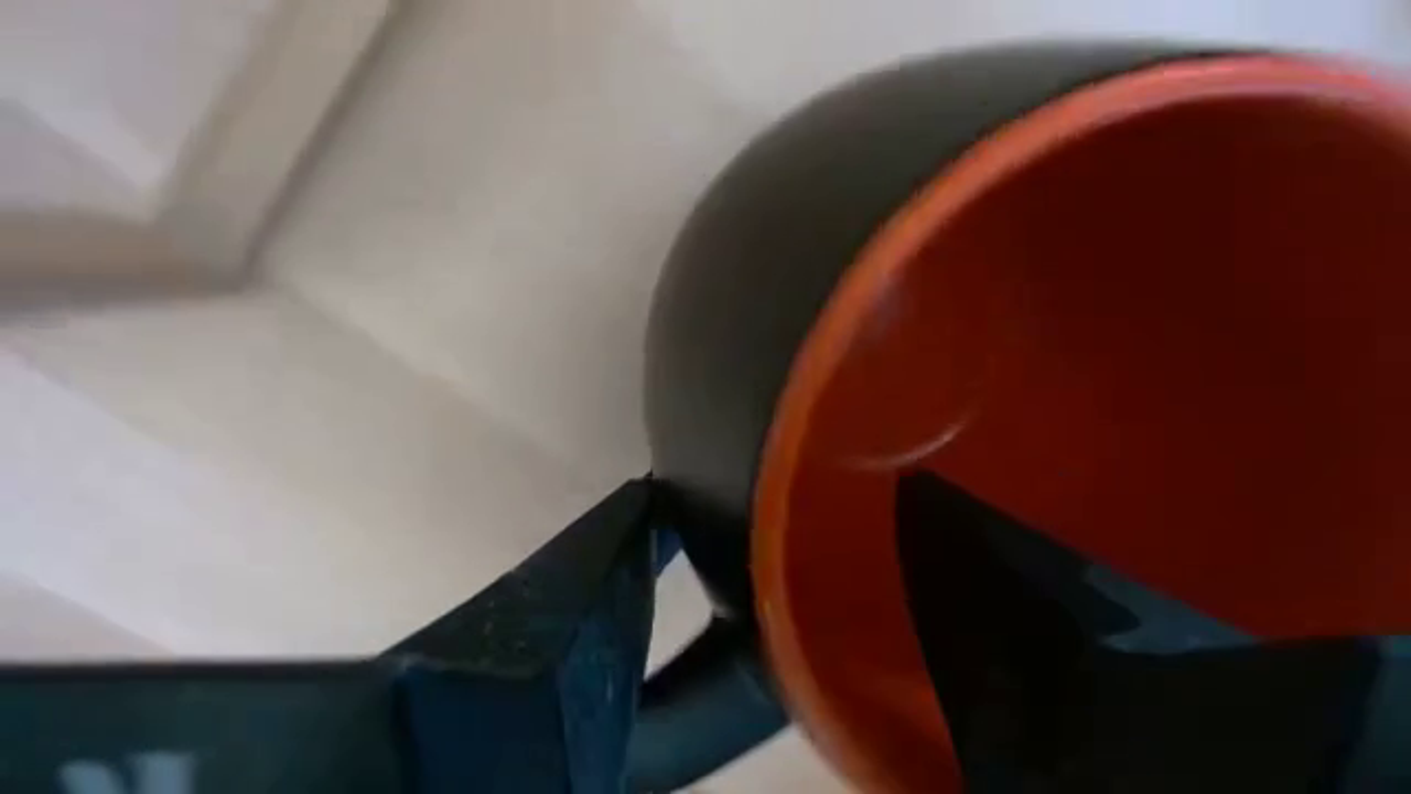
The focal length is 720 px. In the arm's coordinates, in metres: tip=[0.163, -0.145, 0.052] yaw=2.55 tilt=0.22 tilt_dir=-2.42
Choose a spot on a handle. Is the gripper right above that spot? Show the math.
Handle: pixel (706, 676)
Spot straight below the gripper: (774, 520)
Offset right in the image ≈ -0.011 m
Offset up in the image ≈ -0.017 m
Image right, in the arm's axes = (cos(yaw), sin(yaw)) = (cos(2.55), sin(2.55)) = (-0.830, 0.558)
Image up, in the arm's axes = (-sin(yaw), cos(yaw)) = (-0.558, -0.830)
Move = offset right * image right + offset up * image up = -0.011 * (-0.830, 0.558) + (-0.017) * (-0.558, -0.830) = (0.019, 0.008) m
New position = tip + move = (0.163, -0.145) + (0.019, 0.008) = (0.182, -0.137) m
Length of the move = sqrt(0.019^2 + 0.008^2) = 0.021 m
Lined up (within 0.02 m)? 0.021 >= 0.02, so no
